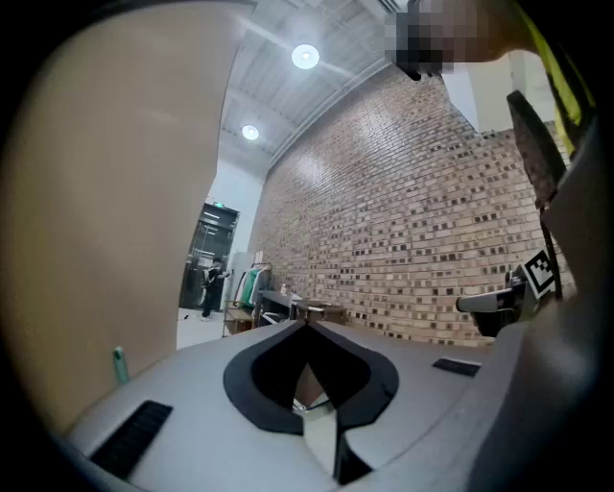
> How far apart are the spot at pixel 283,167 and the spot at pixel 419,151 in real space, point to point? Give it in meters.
3.95
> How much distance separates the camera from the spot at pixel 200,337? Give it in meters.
2.33
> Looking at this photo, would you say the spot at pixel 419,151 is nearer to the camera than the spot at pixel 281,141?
yep
